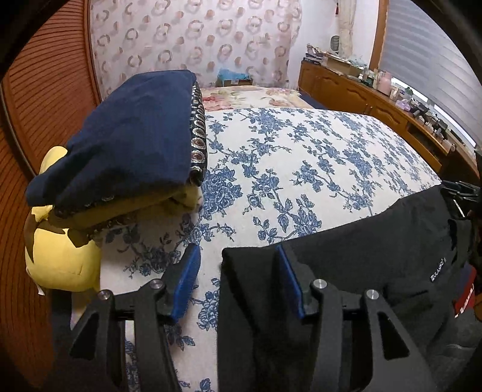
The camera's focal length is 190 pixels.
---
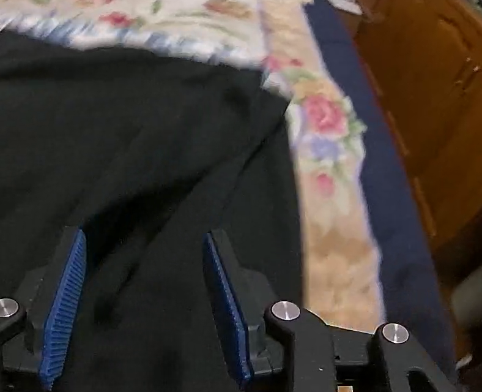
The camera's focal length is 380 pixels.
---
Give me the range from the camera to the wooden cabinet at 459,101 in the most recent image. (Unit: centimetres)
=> 112.7 cm.
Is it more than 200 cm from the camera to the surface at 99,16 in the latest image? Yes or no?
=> No.
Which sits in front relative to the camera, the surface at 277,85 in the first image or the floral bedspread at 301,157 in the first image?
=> The floral bedspread at 301,157 in the first image.
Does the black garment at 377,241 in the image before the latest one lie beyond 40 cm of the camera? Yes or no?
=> No.
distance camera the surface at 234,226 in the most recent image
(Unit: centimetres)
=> 21.4 cm.
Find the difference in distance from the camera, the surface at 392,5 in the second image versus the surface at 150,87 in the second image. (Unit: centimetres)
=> 131.5 cm.
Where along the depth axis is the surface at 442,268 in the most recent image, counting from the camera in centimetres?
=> 122.7 cm.
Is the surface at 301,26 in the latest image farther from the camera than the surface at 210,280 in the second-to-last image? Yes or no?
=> Yes.
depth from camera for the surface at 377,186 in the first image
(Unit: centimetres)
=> 21.6 cm.
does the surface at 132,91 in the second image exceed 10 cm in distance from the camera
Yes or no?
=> Yes.
